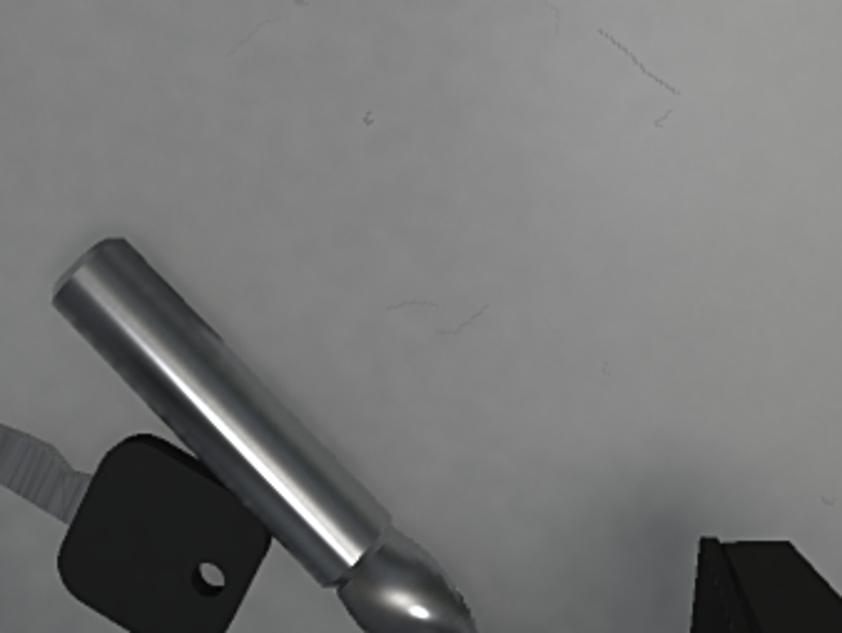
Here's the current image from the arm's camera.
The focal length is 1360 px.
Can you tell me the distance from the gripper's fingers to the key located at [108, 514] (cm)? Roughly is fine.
Around 4 cm, I'd say.

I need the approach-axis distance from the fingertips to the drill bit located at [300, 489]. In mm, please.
That'd be 17 mm.

